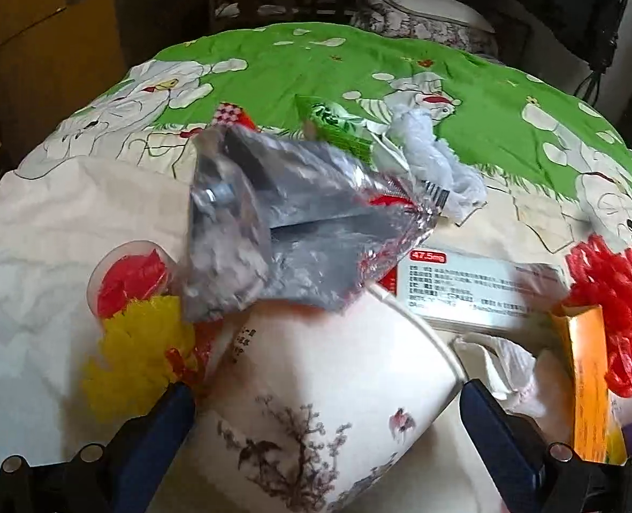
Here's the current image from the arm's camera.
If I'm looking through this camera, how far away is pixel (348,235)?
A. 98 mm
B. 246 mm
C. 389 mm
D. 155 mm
A. 98 mm

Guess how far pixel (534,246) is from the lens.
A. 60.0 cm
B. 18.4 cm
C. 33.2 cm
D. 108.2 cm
B. 18.4 cm

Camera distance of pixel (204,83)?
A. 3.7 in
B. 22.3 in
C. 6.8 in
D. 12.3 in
D. 12.3 in

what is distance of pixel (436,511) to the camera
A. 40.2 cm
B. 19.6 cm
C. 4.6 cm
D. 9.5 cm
D. 9.5 cm

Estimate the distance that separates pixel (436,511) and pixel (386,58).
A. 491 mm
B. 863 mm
A. 491 mm

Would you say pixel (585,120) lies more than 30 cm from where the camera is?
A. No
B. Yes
B. Yes

